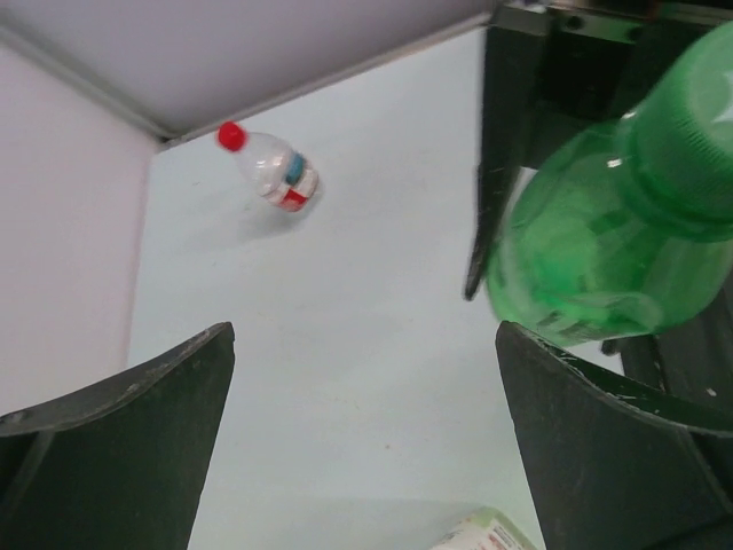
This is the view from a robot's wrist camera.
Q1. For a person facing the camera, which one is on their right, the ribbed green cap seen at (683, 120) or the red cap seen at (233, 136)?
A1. the red cap

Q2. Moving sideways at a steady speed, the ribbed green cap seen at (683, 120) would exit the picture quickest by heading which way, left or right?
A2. right

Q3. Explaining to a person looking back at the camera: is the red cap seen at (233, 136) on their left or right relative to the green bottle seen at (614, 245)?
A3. right

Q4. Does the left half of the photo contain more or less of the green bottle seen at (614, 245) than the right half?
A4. less

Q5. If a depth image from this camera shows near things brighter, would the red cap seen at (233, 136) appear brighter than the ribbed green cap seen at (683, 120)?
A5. no

